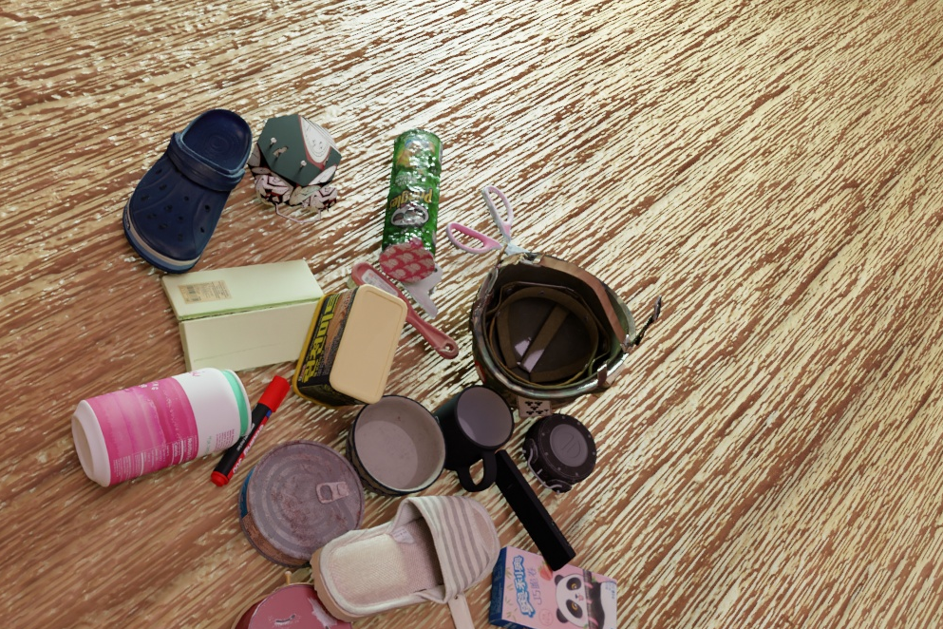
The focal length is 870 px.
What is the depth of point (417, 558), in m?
0.90
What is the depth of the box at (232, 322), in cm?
101.3
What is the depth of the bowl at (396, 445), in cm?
99.3
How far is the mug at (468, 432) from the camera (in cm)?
102.1
